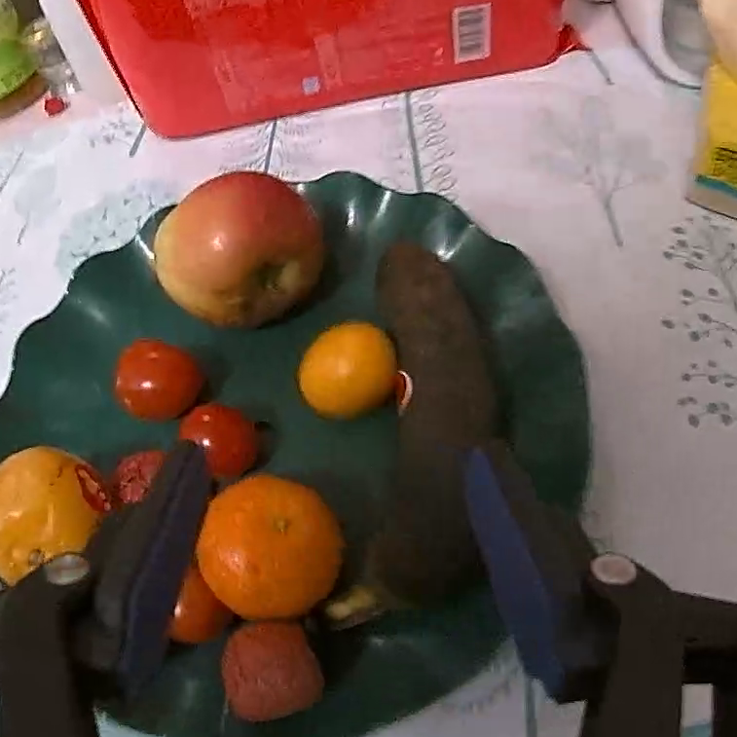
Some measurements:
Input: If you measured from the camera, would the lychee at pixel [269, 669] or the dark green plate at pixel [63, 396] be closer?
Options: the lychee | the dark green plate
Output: the lychee
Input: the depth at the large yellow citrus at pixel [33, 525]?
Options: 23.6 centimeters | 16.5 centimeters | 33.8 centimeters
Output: 16.5 centimeters
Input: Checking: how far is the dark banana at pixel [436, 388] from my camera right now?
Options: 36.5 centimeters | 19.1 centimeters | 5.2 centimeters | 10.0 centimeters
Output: 19.1 centimeters
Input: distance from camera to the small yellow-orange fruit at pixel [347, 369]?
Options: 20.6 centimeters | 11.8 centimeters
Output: 20.6 centimeters
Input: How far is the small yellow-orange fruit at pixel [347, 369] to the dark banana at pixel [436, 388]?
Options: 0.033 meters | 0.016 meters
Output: 0.033 meters
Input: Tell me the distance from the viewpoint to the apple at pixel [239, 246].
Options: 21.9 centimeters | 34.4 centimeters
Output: 21.9 centimeters
